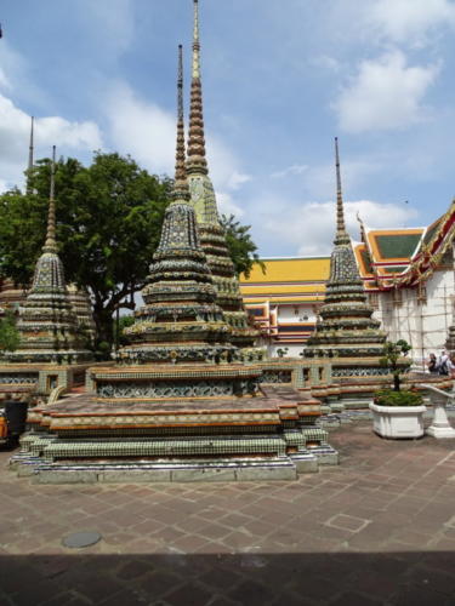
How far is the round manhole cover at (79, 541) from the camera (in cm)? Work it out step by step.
Endpoints: (62, 542), (101, 538)
Physical span ~ 40.0 cm
Apparent span = sqrt((101 - 62)**2 + (542 - 538)**2) = 39 px
Focal length ~ 450 px
Depth = focal length * physical span / apparent span = 450 * 40.0 / 39 = 461.5 cm
